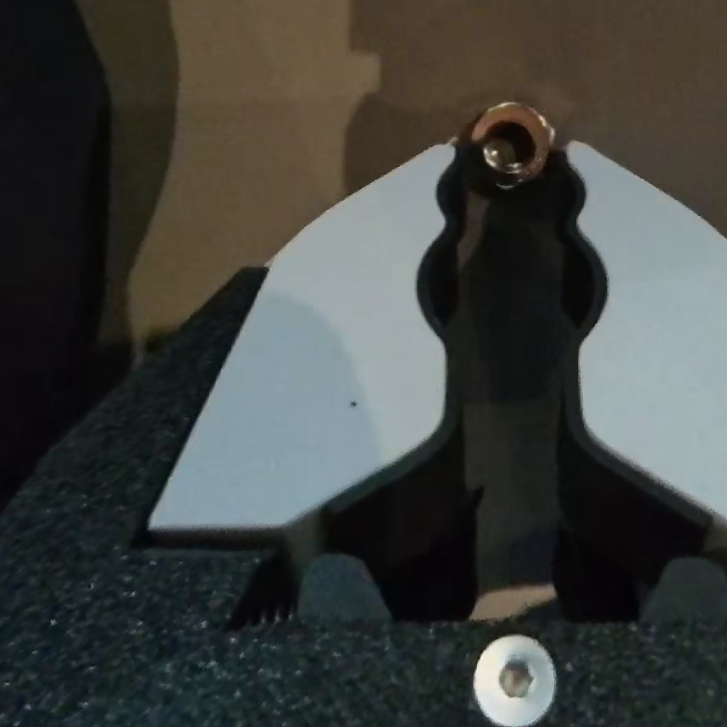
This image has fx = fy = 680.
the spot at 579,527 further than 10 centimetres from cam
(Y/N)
N

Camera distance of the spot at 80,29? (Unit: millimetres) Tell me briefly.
Seen from the camera, the spot at 80,29 lies at a depth of 161 millimetres.

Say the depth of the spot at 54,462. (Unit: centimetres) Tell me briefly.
The camera sees the spot at 54,462 at a depth of 8.0 centimetres.

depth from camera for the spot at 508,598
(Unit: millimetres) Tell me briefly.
The camera is separated from the spot at 508,598 by 180 millimetres.

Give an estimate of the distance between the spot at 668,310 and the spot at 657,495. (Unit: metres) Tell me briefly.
Measured in 3D, the distance from the spot at 668,310 to the spot at 657,495 is 0.026 metres.

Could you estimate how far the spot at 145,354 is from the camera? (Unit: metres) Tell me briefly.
Along the camera's viewing axis, the spot at 145,354 is 0.193 metres out.

